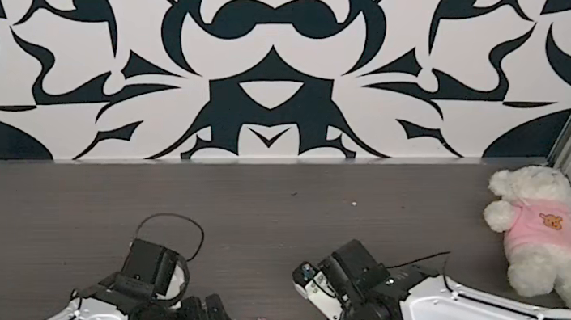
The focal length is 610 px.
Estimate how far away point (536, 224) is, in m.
1.02
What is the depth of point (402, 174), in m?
1.22
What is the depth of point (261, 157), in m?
1.26
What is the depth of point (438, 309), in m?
0.62
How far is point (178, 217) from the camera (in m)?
0.76
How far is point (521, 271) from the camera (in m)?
0.94
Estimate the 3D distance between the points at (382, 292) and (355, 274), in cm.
6.6
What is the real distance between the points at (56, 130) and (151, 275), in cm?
58.2
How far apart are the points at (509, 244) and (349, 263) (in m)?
0.42
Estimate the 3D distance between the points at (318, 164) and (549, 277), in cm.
49.0
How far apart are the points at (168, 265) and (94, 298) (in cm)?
12.5
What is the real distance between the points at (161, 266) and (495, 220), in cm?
58.1
